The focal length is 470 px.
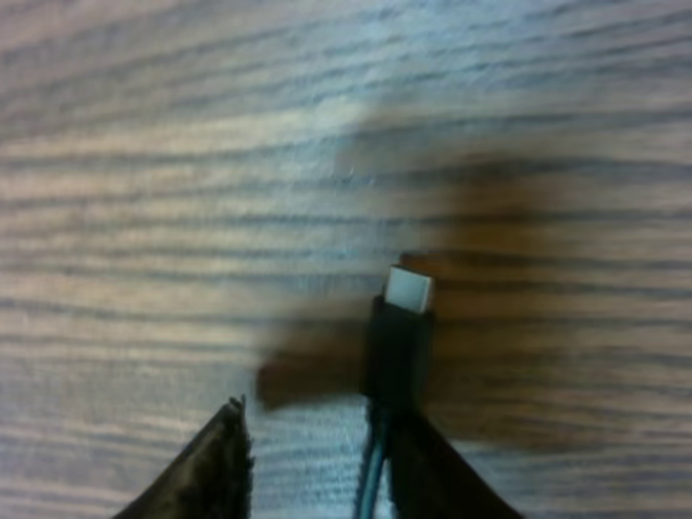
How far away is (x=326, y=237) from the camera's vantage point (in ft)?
0.318

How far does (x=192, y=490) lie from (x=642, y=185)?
90 millimetres

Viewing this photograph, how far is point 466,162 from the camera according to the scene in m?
0.090

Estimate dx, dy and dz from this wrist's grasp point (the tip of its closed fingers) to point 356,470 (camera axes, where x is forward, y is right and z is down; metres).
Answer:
(0.012, 0.005, 0.014)

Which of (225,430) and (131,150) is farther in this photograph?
(131,150)

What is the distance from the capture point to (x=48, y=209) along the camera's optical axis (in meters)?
0.105

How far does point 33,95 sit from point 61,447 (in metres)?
0.088

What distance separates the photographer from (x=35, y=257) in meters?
0.109

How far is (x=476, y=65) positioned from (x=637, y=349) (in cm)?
6.3

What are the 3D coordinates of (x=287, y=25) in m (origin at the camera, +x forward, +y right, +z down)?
(0.089, -0.011, -0.045)

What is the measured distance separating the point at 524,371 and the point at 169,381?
0.261 ft

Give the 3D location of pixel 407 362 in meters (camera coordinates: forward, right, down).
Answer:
(0.097, 0.013, 0.021)

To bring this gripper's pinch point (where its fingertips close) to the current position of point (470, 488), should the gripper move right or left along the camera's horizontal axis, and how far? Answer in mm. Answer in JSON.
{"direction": "right", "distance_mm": 20}

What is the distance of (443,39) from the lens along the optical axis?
3.38 inches

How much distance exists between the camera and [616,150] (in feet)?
0.280

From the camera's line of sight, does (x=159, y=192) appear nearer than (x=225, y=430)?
No

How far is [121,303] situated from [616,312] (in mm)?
106

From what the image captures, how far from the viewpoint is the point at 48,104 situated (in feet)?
0.329

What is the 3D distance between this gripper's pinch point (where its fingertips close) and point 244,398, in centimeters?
2.4

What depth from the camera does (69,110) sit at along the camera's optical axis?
10.0 cm

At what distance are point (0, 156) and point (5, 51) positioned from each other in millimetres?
23

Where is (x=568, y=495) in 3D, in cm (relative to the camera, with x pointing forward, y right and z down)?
(10.0, 4.7, 5.0)

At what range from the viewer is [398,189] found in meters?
0.093

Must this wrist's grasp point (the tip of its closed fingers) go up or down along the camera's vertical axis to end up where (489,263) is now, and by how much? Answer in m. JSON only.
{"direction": "up", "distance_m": 0.034}
